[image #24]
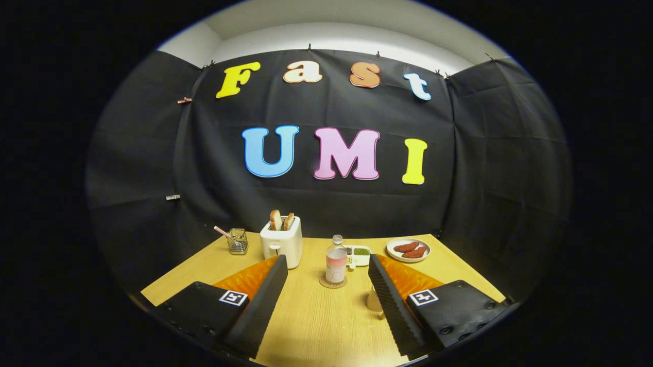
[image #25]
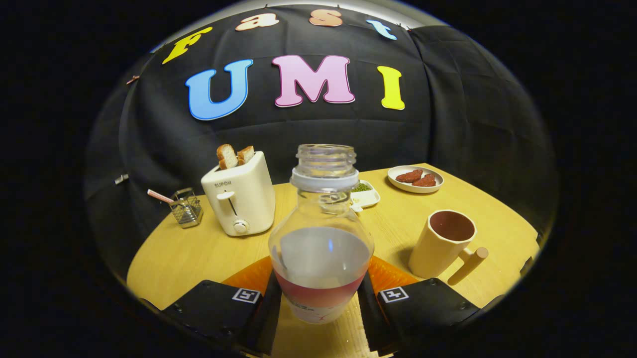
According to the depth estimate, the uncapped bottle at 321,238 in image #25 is 0.080 m from the camera.
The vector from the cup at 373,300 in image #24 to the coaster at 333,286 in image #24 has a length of 0.161 m.
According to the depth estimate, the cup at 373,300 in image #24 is 0.294 m from the camera.
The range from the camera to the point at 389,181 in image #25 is 0.537 m.
